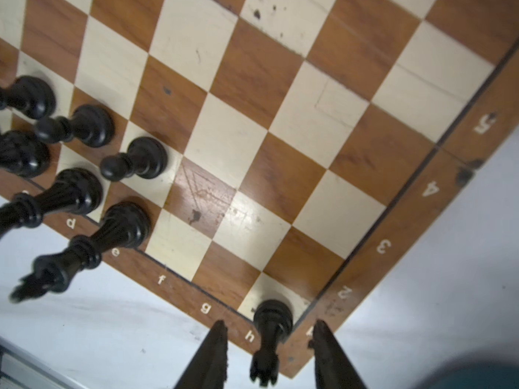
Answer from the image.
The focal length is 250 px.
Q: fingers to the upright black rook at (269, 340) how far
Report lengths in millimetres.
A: approx 7 millimetres
